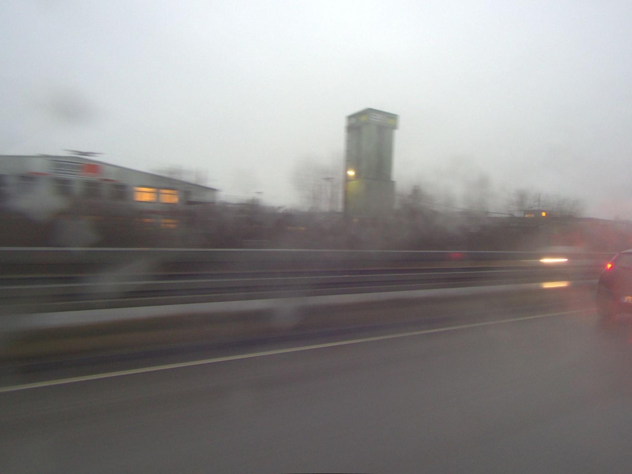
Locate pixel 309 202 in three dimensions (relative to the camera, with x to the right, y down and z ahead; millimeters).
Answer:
(-407, -2074, 24508)

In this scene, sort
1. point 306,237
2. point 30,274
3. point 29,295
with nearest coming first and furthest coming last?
point 29,295 < point 30,274 < point 306,237

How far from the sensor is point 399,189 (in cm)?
2705

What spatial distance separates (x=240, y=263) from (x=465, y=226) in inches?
1152

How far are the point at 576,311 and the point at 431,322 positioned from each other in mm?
2370

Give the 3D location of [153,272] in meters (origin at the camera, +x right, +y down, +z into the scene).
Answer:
(-2.48, 0.53, 6.06)

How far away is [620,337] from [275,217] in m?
17.5

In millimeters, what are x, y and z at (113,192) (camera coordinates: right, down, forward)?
(-10165, -2151, 19988)

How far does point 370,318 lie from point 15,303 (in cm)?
486

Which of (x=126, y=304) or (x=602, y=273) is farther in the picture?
(x=602, y=273)

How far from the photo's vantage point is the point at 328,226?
2446 centimetres

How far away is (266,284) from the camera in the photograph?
608 cm

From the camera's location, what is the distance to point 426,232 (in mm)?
28808

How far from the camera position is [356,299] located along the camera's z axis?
7.96 m

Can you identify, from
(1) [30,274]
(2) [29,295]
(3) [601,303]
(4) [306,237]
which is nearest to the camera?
(2) [29,295]

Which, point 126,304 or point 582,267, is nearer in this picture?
point 126,304

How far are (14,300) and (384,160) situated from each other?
78.4m

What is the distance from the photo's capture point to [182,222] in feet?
64.4

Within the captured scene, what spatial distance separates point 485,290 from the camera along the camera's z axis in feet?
30.2

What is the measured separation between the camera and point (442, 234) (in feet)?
95.7

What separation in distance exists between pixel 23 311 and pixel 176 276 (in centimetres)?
196

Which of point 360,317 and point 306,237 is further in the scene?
point 306,237

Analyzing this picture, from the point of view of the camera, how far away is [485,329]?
614 centimetres
